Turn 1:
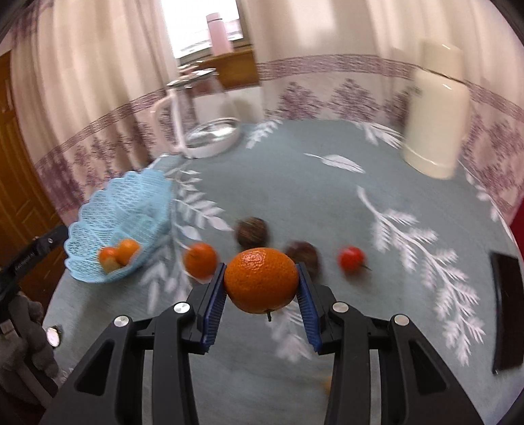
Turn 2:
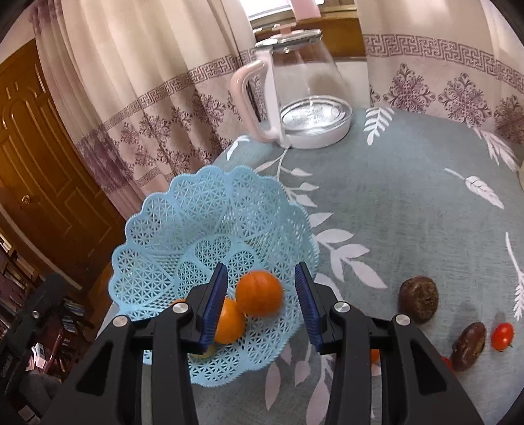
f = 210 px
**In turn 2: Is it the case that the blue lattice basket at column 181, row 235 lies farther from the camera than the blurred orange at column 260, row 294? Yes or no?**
Yes

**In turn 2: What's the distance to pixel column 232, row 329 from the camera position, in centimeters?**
It's 15.1 centimeters away.

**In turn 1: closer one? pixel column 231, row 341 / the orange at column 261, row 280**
The orange at column 261, row 280 is in front.

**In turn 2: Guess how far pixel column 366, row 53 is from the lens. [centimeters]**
Its depth is about 29.8 centimeters.

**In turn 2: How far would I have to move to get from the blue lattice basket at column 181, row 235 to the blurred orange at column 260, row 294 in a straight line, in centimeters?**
Approximately 14.9 centimeters.

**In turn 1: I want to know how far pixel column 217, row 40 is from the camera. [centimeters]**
The depth is 46.7 centimeters.

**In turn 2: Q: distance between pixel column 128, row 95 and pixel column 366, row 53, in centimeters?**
That's roughly 88.7 centimeters.

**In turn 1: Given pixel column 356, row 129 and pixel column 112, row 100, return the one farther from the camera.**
Pixel column 112, row 100, by depth.

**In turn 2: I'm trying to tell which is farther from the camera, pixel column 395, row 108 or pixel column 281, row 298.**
Farther: pixel column 395, row 108

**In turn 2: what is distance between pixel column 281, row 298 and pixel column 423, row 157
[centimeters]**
Best guess: 28.4 centimeters.

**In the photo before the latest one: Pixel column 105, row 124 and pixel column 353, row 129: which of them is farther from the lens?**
Pixel column 105, row 124 is further away.

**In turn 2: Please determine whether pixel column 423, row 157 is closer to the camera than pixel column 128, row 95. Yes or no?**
Yes

